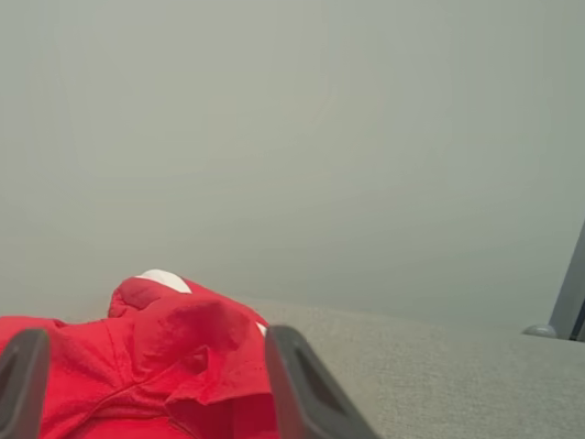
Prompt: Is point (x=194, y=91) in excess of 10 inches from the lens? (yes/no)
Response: Yes

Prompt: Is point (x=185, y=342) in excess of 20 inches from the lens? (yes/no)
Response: No

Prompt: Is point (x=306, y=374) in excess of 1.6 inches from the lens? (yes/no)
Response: Yes

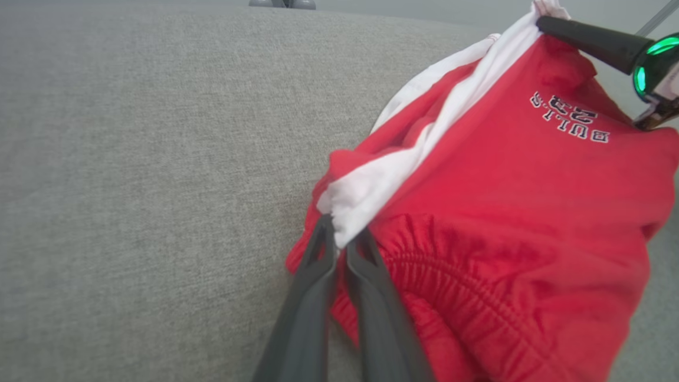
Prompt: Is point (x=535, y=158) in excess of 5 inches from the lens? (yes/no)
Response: Yes

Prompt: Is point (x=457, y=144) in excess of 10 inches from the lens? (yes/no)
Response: No

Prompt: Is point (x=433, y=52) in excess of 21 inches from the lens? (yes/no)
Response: No

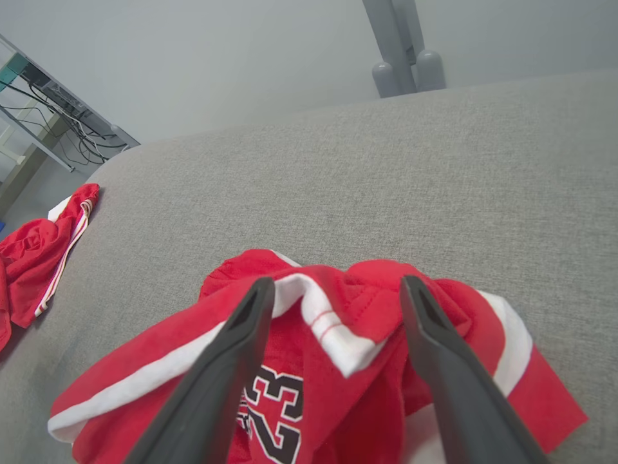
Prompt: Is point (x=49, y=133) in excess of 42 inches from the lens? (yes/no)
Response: Yes

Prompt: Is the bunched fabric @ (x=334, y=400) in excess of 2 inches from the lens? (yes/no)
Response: Yes

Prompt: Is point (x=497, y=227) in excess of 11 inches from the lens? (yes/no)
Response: No

